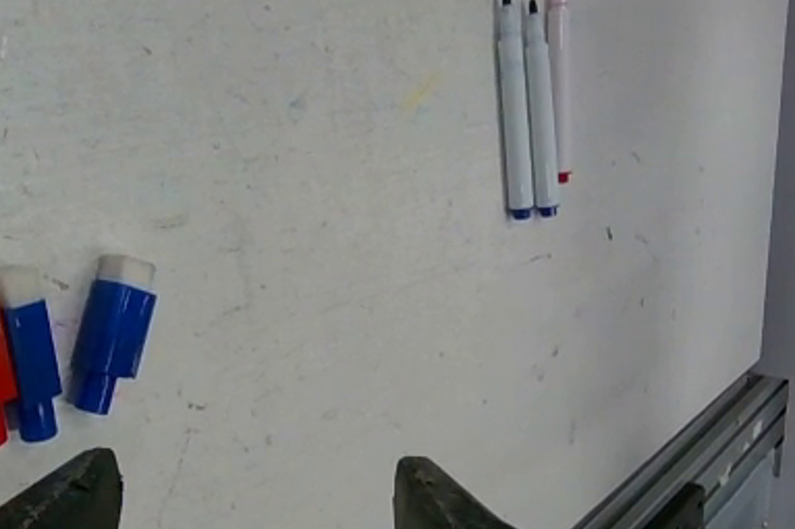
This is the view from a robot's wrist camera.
Prompt: Fingertips to the blue cap at [25, 355], what's the distance (millimetres)? Roughly is fine. Reply in plain English.
Response: Approximately 67 mm.

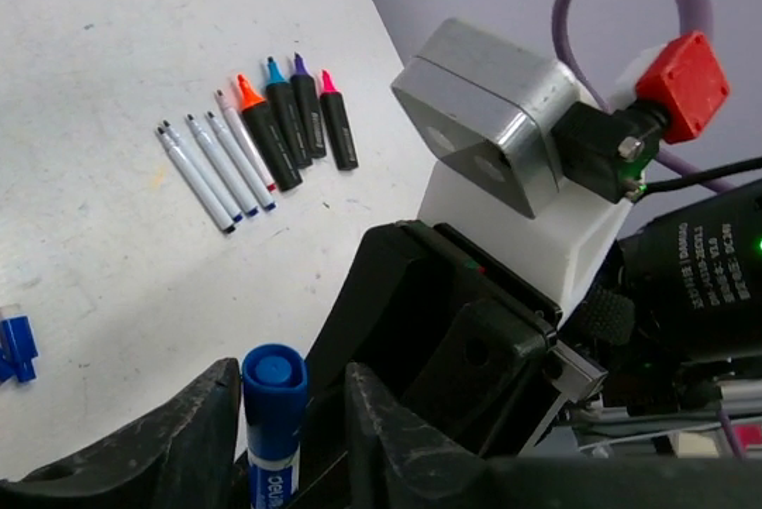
Prompt: Fingertips to the red plug at [685, 83], what's the distance (millimetres)? Roughly is fine. Reply in plain English.
Response: Approximately 114 mm.

